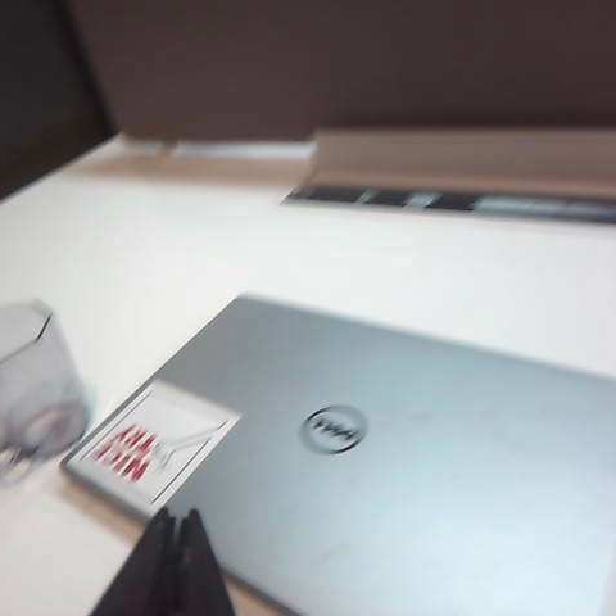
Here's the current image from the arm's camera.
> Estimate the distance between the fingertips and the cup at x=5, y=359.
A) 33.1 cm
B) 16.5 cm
A) 33.1 cm
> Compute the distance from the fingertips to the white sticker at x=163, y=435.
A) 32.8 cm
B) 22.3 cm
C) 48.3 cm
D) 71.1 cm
A) 32.8 cm
